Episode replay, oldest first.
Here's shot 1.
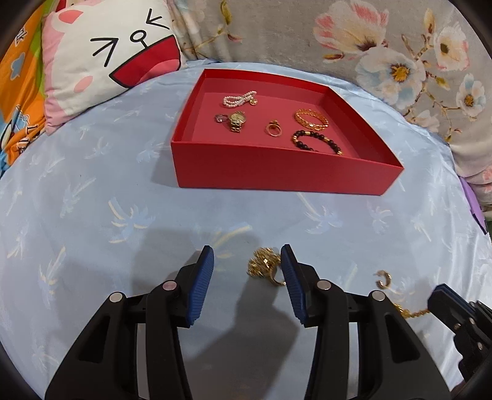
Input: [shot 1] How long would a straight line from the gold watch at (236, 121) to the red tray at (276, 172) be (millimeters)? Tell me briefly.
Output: I get 107 mm.
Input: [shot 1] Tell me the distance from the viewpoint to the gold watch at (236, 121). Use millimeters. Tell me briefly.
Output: 221 mm, roughly.
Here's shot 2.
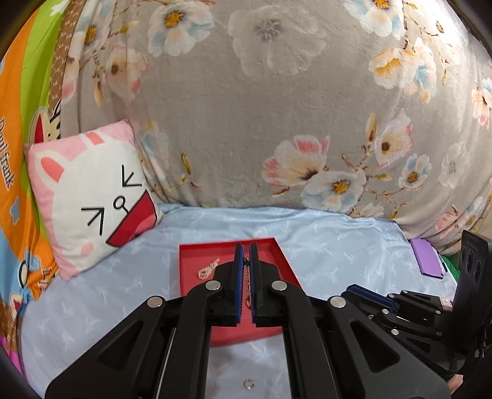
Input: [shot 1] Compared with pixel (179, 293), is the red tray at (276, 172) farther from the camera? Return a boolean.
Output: true
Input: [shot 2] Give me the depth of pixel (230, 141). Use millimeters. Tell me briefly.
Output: Depth: 470 mm.
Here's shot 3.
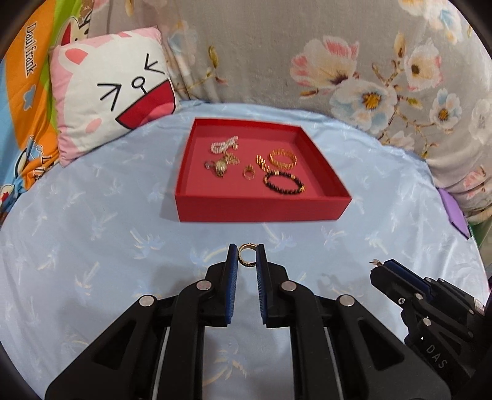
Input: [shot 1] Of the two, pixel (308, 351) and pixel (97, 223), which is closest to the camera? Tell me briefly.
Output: Pixel (308, 351) is nearer the lens.
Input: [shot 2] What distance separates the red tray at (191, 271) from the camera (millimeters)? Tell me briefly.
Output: About 404 mm from the camera.
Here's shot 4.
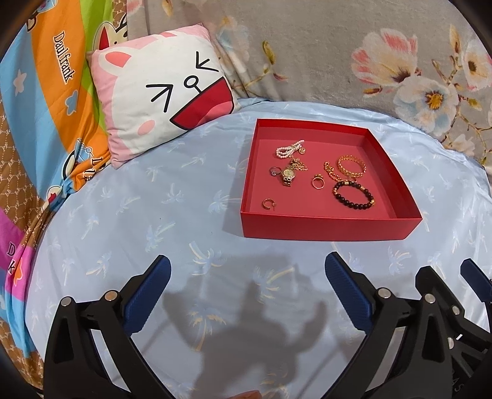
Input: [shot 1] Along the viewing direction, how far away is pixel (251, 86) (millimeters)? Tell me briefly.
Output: About 299 mm.
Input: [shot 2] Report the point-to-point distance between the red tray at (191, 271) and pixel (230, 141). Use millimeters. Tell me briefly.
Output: Best guess: 335 mm.
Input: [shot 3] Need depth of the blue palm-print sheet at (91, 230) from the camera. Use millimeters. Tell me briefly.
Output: Its depth is about 195 mm.
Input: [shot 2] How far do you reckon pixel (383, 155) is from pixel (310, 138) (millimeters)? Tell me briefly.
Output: Just about 253 mm.
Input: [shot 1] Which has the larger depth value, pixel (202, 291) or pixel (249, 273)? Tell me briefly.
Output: It's pixel (249, 273).
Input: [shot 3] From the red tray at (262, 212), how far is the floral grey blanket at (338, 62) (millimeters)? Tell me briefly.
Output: Roughly 457 mm in a straight line.
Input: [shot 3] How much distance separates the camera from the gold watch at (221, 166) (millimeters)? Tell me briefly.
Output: It's about 311 mm away.
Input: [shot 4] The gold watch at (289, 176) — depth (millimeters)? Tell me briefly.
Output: Its depth is about 282 mm.
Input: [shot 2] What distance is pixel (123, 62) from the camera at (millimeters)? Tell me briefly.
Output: Roughly 319 mm from the viewpoint.
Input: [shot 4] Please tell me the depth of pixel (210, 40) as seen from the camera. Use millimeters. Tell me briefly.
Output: Depth: 415 mm.
